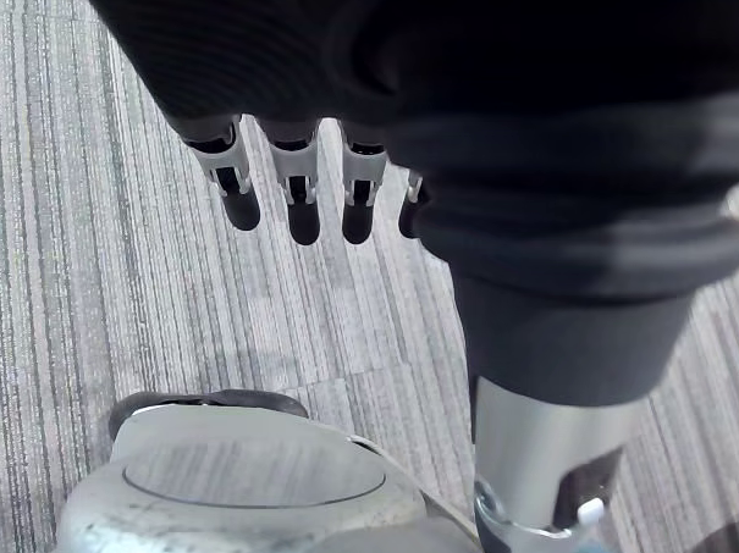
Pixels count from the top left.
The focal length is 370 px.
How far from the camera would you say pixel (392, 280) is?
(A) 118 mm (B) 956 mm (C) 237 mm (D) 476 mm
(D) 476 mm
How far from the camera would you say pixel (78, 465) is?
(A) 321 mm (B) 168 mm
(A) 321 mm
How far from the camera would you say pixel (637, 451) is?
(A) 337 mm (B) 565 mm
(B) 565 mm
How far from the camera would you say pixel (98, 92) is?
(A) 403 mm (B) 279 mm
(A) 403 mm
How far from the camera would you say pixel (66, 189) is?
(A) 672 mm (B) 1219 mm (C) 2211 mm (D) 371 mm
(D) 371 mm
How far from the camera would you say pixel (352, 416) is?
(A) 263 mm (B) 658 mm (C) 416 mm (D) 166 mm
(C) 416 mm
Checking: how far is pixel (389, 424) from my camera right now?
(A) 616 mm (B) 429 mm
(B) 429 mm
